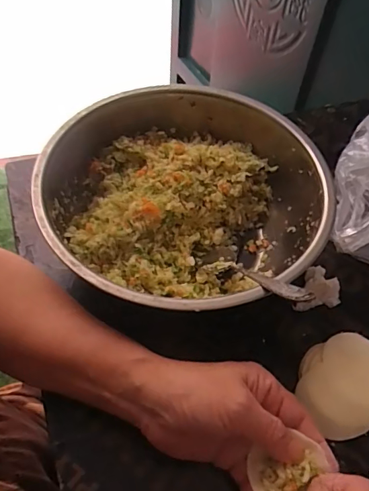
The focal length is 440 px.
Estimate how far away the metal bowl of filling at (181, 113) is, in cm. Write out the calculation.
Endpoints: (31, 198), (336, 198)
True span ≈ 28.6 cm
Span in the image = 336 - 31 = 305 px
Distance = focal length · true span / span in the image = 440 · 28.6 / 305 = 41.3 cm
